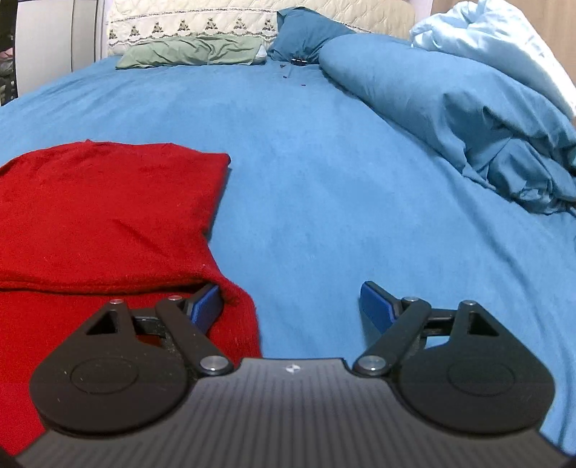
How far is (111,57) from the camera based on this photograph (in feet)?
3.403

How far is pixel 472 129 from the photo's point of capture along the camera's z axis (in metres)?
0.297

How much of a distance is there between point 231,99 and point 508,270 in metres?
0.502

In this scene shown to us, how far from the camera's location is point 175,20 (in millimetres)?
1067

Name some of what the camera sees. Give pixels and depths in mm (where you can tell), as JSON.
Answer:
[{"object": "red garment", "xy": [107, 215], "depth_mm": 164}, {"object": "rolled blue duvet", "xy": [449, 119], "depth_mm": 310}, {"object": "dark blue pillow", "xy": [306, 32], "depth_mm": 1047}, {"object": "green pillow", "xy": [190, 50], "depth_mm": 874}, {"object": "pale blue blanket", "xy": [496, 39]}]

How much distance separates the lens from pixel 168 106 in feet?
1.324

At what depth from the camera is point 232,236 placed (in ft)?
0.574

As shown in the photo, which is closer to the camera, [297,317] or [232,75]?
[297,317]

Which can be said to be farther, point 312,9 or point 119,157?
point 312,9

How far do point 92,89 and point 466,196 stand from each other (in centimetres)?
88.3

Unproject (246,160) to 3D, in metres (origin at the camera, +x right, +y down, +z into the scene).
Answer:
(-0.046, -0.068, 0.264)

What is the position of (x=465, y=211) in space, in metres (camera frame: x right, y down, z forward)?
(0.188, -0.018, 0.246)

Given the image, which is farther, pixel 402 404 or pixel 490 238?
pixel 490 238

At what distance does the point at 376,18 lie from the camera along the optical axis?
1.121 metres

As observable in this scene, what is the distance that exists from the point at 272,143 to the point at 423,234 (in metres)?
0.197

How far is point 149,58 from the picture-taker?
852mm

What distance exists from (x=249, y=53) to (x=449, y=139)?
2.970 feet

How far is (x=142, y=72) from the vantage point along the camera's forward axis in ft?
2.400
